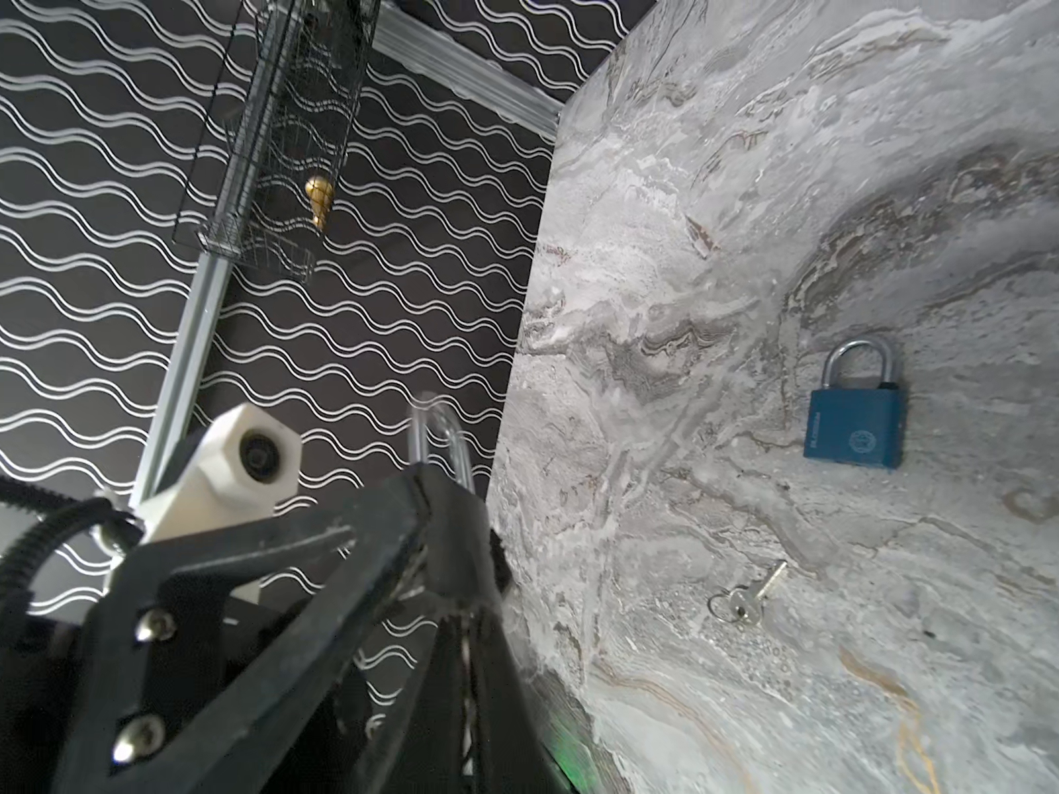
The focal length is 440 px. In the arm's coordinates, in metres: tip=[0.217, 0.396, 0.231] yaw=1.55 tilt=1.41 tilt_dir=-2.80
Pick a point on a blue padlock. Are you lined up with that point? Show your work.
Blue padlock: pixel (855, 417)
Where the gripper would land if lowered vertically: (464, 639)
Gap right in the image ~ 0.017 m
Gap up in the image ~ 0.103 m
Image right, in the arm's axes = (cos(yaw), sin(yaw)) = (cos(1.55), sin(1.55)) = (0.021, 1.000)
Image up, in the arm's axes = (-sin(yaw), cos(yaw)) = (-1.000, 0.021)
Move = gap right * image right + gap up * image up = 0.017 * (0.021, 1.000) + 0.103 * (-1.000, 0.021) = (-0.103, 0.019) m
New position = tip + move = (0.217, 0.396) + (-0.103, 0.019) = (0.114, 0.415) m
Distance to move = sqrt((-0.103)**2 + 0.019**2) = 0.105 m
Lined up (within 0.02 m)? 0.105 >= 0.02, so no
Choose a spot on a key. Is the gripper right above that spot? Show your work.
Key: pixel (744, 597)
Where the gripper would land if lowered vertically: (464, 639)
Gap right in the image ~ -0.081 m (as if seen from straight overhead; perspective puts the point's pixel right of the landing spot)
Gap up in the image ~ 0.054 m
Image right, in the arm's axes = (cos(yaw), sin(yaw)) = (cos(1.55), sin(1.55)) = (0.021, 1.000)
Image up, in the arm's axes = (-sin(yaw), cos(yaw)) = (-1.000, 0.021)
Move = gap right * image right + gap up * image up = -0.081 * (0.021, 1.000) + 0.054 * (-1.000, 0.021) = (-0.056, -0.080) m
New position = tip + move = (0.217, 0.396) + (-0.056, -0.080) = (0.161, 0.316) m
Distance to move = sqrt((-0.056)**2 + (-0.080)**2) = 0.098 m
Lined up (within 0.02 m)? 0.098 >= 0.02, so no
